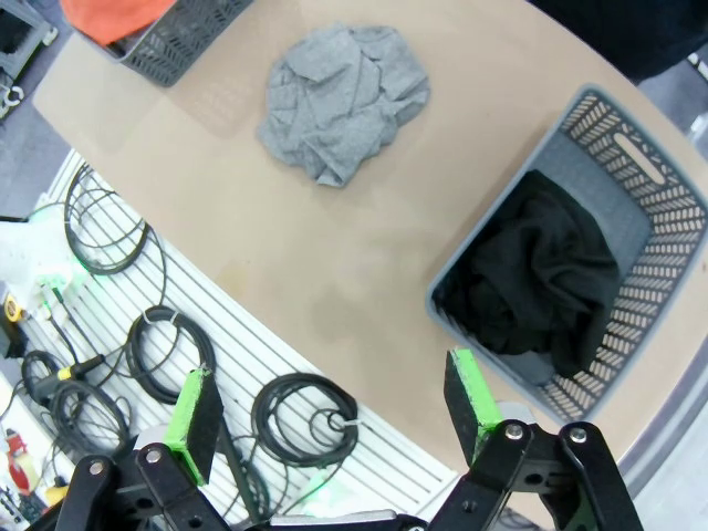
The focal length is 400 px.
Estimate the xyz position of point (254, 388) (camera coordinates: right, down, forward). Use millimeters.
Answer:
(-169, 193, 660)

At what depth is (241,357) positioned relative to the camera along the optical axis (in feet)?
2.172

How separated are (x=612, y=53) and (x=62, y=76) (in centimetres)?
97.8

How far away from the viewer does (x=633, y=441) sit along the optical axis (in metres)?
0.449

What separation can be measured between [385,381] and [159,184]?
410 mm

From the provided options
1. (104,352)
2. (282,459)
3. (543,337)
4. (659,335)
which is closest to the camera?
(543,337)

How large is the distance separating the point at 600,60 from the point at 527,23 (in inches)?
4.70

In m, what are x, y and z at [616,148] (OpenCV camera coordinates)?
(0.311, -0.150, 0.389)

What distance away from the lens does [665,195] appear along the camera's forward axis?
372 mm

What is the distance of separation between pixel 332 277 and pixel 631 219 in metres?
0.403

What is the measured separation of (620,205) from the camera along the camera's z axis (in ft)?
1.453

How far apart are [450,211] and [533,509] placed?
437mm

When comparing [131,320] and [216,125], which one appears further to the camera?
[131,320]

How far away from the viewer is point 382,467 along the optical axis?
637 millimetres

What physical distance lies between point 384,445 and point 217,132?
21.67 inches

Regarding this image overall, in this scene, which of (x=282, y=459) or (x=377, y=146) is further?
(x=282, y=459)

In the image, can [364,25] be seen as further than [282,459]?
No

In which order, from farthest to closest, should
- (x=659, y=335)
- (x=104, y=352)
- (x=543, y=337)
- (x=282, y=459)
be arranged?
(x=104, y=352) → (x=282, y=459) → (x=659, y=335) → (x=543, y=337)

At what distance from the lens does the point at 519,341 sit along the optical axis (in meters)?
0.390

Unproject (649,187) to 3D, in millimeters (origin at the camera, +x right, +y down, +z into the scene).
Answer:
(360, -107, 387)

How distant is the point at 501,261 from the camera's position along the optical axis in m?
0.327

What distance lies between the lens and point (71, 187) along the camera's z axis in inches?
26.64

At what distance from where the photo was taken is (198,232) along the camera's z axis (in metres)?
0.512
